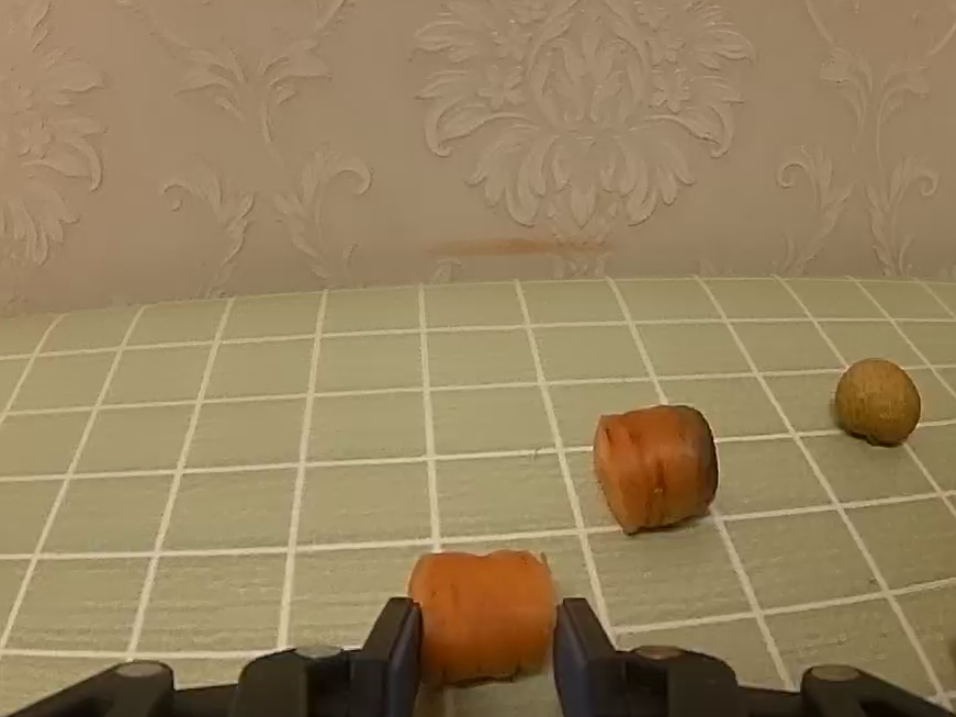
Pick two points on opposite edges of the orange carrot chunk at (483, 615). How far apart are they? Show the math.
Real size ~ 2.5 cm
Endpoints: (479, 555), (489, 680)
Size in the image = sqrt((489 - 479)**2 + (680 - 555)**2) = 125 px
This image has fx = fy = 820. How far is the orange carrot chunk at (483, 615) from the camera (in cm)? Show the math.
Depth = focal length * real size / size in the image = 820 * 2.5 / 125 = 16.4 cm
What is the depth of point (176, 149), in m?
0.305
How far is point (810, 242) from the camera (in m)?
0.361
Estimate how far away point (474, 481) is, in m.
0.231
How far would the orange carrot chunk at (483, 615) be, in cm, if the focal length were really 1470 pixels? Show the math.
Depth = focal length * real size / size in the image = 1470 * 2.5 / 125 = 29.4 cm
